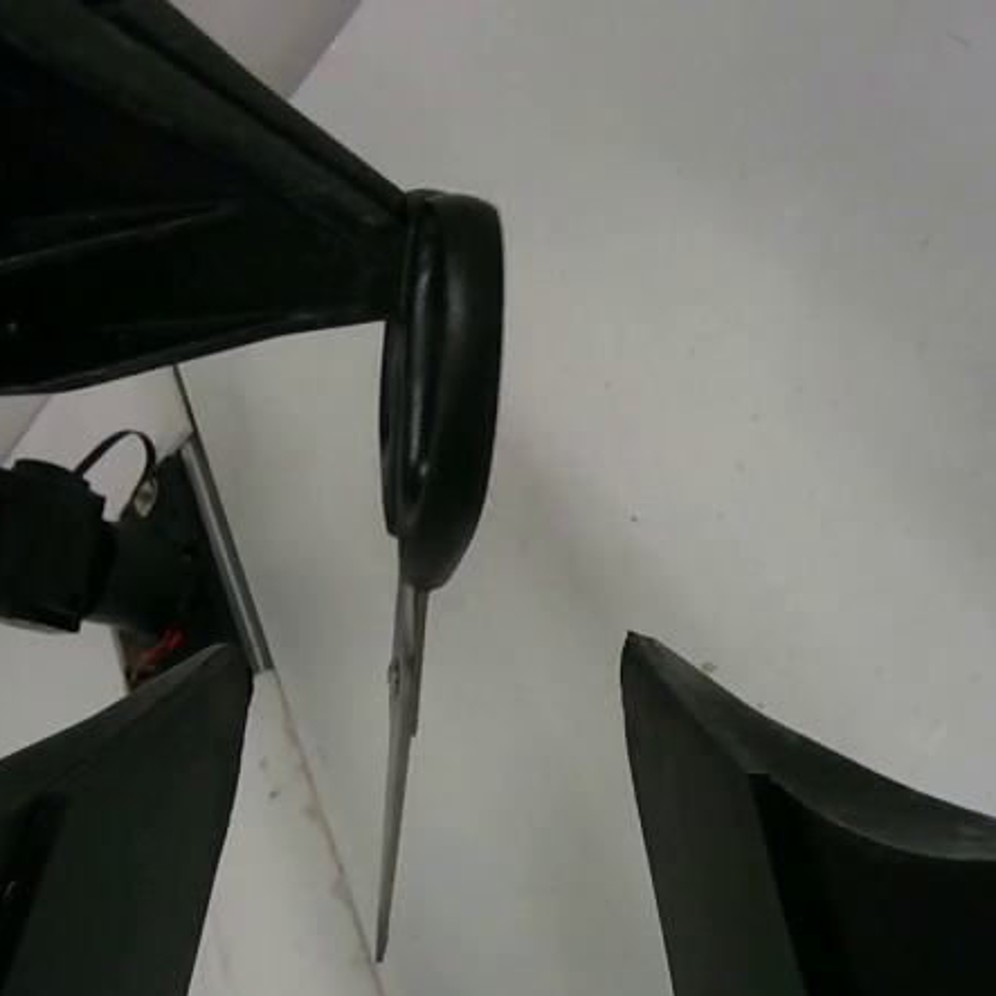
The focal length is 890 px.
Input: how far left or right do the fingers have to go to be in line with the scissors near <444, 338>
Report lengths in inches. Just the number. Use signs: + is right.
Output: 0.1
Input: How far ahead of the fingertips is the scissors near <444, 338>, measured along the gripper's pointing direction? Report lengths in inches. Just the number.
Output: 0.6
